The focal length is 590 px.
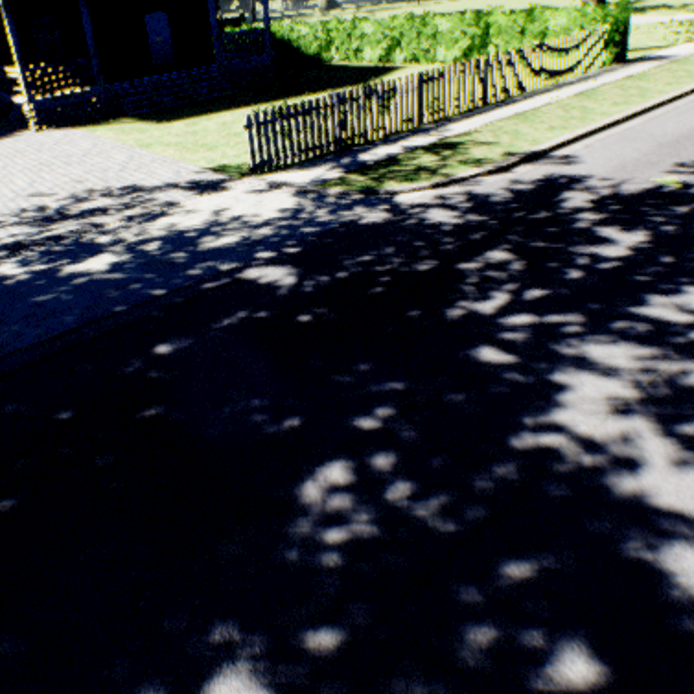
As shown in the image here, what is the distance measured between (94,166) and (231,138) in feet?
11.8

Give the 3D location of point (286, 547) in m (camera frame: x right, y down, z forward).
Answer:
(-0.43, 1.31, 4.17)

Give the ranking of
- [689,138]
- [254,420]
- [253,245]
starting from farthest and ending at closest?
[689,138] → [253,245] → [254,420]

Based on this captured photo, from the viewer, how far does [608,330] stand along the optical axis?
6.22 meters

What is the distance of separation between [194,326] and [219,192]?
5046 millimetres

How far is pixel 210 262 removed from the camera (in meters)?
7.99

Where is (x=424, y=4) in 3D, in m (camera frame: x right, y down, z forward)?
(9.71, -42.30, 69.24)

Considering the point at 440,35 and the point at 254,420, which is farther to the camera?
the point at 440,35

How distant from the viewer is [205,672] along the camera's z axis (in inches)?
138

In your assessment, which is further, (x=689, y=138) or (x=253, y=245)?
(x=689, y=138)

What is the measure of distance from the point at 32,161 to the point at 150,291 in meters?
9.97

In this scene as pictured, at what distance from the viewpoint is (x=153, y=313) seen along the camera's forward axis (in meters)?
6.86

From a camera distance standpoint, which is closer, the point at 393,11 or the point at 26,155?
the point at 26,155

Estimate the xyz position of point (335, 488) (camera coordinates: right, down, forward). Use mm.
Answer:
(-109, 1009, 4581)

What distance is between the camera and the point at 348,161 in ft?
38.2

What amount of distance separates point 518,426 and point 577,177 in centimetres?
665

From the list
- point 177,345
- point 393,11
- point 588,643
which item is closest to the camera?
point 588,643

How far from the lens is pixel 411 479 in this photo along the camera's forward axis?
15.3 ft

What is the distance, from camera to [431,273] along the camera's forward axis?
7.42 metres

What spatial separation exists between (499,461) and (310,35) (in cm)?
2731

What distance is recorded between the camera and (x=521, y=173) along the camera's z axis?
10.6 m

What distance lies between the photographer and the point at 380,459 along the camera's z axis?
4821mm

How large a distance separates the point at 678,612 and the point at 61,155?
15699mm
